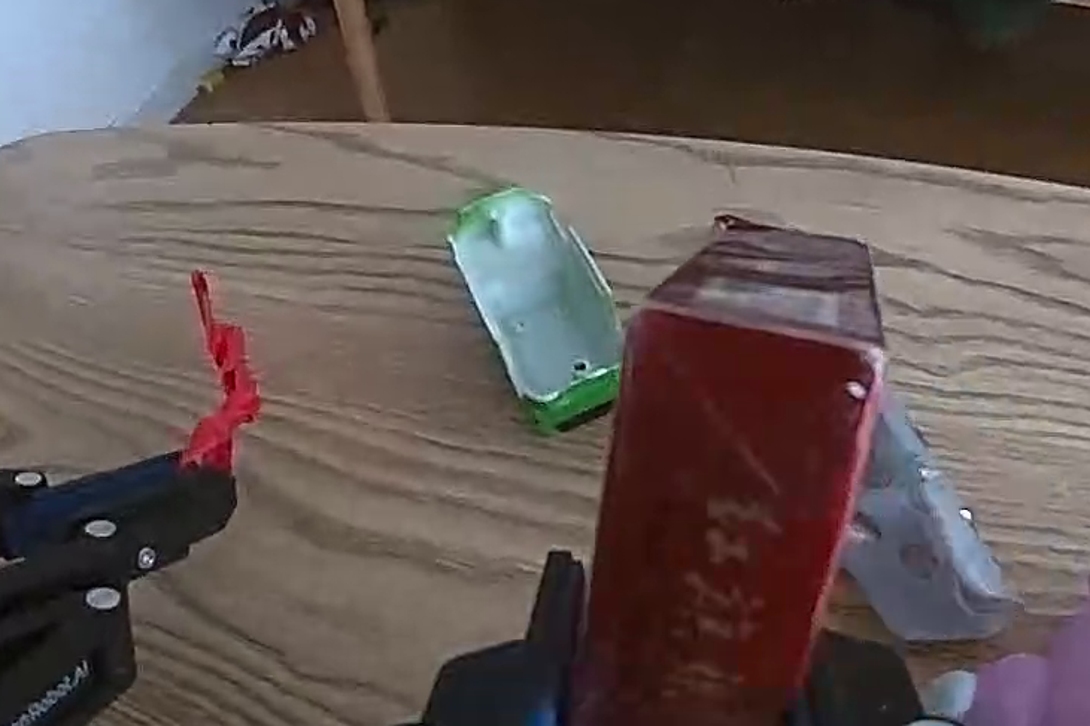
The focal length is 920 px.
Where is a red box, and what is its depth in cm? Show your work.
Pixel: (753, 361)
Endpoints: (603, 496), (846, 535)
Size in pixels = √((846 − 603)² + (535 − 496)²) = 246 px
Physical size ≈ 2.3 cm
Depth = focal length × physical size ÷ size in pixels = 920 × 2.3 ÷ 246 = 8.6 cm
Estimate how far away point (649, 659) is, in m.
0.087
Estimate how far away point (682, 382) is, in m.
0.080
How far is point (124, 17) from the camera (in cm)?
119.2
